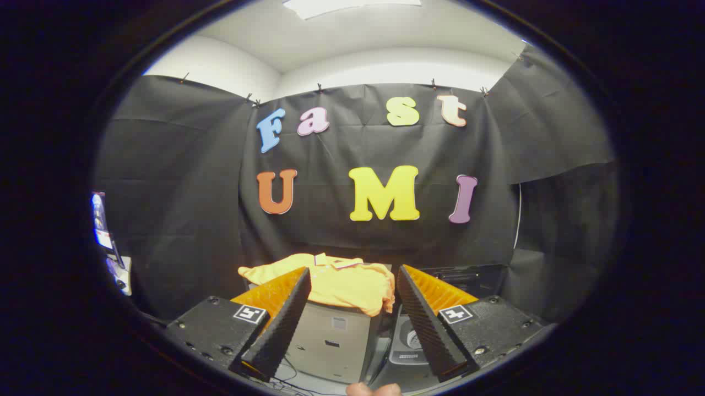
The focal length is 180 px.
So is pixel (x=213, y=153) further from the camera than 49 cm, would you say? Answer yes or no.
Yes.
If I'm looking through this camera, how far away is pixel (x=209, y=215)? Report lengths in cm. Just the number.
79.7
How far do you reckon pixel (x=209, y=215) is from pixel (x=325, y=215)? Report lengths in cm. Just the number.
75.0
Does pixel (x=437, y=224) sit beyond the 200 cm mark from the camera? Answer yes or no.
No.
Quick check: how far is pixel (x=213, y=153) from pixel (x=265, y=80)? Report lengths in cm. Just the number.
99.5
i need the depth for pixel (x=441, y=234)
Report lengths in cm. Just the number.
88.3
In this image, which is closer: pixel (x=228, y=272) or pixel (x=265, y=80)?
pixel (x=228, y=272)
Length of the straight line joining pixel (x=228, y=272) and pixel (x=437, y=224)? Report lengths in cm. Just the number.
137.3
